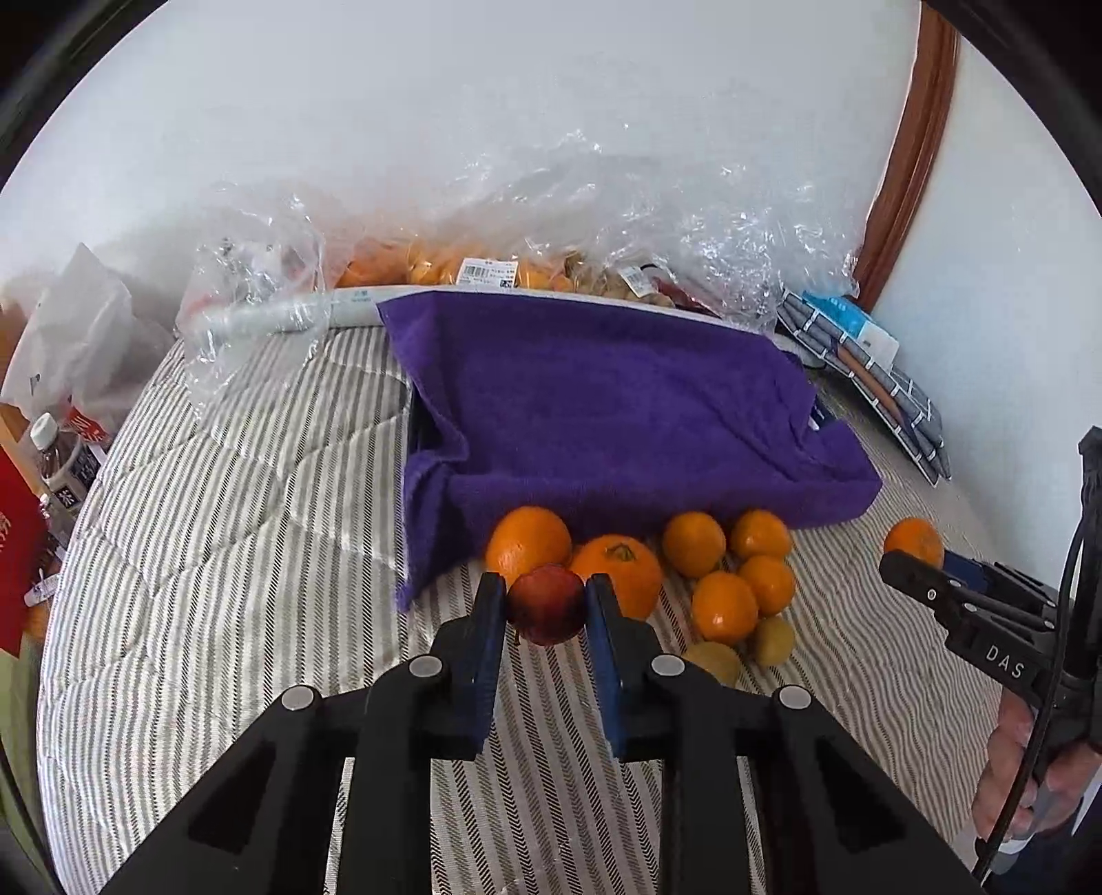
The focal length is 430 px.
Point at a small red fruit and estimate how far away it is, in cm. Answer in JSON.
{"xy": [545, 601], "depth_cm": 11.3}
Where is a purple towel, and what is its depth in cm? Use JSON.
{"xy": [618, 418], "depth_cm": 28.3}
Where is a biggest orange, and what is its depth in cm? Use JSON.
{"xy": [633, 570], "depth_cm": 16.9}
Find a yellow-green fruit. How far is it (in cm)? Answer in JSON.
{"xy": [717, 660], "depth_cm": 15.8}
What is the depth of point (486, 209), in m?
0.38
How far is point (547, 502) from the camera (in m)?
0.19
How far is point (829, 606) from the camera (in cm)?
20.9
